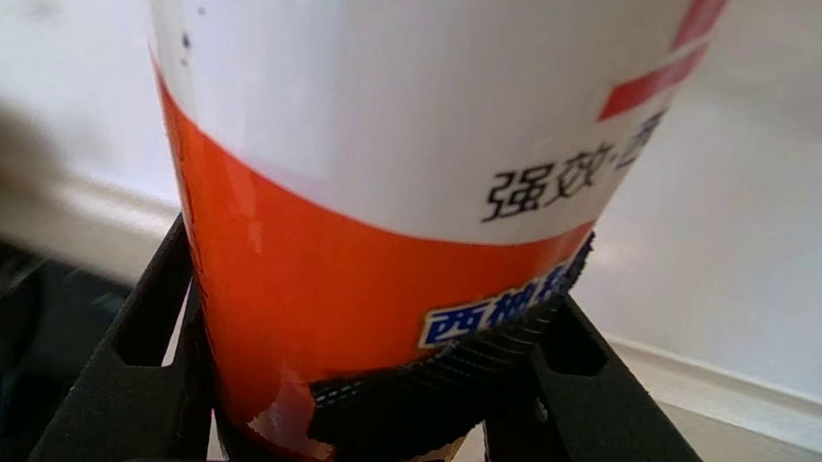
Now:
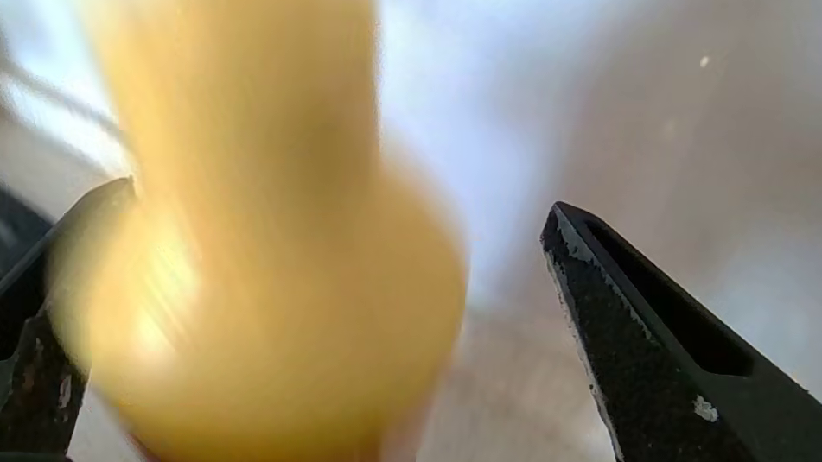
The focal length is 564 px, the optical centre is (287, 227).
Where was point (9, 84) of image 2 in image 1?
[70, 191]
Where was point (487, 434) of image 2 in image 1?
hidden
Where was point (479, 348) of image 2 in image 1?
hidden
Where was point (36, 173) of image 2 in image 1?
[117, 258]
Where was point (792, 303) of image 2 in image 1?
[614, 282]
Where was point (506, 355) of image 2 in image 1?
hidden
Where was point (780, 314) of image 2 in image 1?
[610, 288]
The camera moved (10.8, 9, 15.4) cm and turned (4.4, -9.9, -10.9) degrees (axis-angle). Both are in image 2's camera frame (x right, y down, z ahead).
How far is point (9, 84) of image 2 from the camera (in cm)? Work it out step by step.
In image 1: (70, 191)
Lens distortion: small
Without the rotation = (70, 191) rotated by (-4.4, 9.9, 10.9) degrees = (182, 206)
Parallax in x = 182 - 9 = 173 px
Pixels from centre = 182 - 287 = -105 px
Depth = (focal length × move right - pixels from centre × move ahead) / parallax = (564 × 10.8 - (-105) × 15.4) / 173 = (6091.2 - (-1617)) / 173 = 7708.2 / 173 = 44.6 cm
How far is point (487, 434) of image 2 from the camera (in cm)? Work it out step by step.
In image 1: hidden, so can't triangulate
Estimated depth ≈ 27.1 cm
